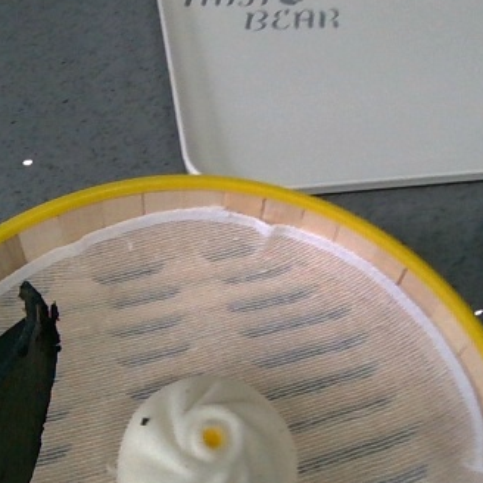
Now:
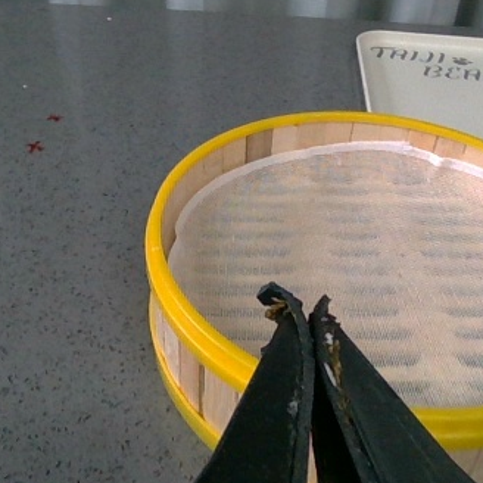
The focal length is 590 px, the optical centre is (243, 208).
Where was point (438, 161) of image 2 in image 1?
[267, 229]
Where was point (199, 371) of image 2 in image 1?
out of view
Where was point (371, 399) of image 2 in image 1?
on the gripper
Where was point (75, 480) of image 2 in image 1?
out of view
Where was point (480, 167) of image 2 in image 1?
[325, 237]
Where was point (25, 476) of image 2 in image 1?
out of view
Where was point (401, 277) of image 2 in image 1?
hidden
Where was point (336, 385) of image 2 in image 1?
on the gripper
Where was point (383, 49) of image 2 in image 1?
out of view
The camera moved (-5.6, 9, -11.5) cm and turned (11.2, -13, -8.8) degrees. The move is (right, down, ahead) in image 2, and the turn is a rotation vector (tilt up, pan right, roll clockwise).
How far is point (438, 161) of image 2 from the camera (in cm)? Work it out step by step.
Match in image 1: (267, 229)
Lens distortion: small
Without the rotation = (267, 229) rotated by (-11.2, 13, 8.8) degrees = (394, 364)
Disparity in y = 364 - 161 = 203 px
Pixels from centre = 364 - 208 = 156 px
Depth = (focal length * move down - pixels from centre * move ahead) / disparity = (590 * 9 - 156 * (-11.5)) / 203 = (5310 - (-1794)) / 203 = 7104 / 203 = 35.0 cm
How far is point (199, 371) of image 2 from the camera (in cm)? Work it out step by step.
Match in image 1: out of view, so can't triangulate
Estimated depth ≈ 22.1 cm
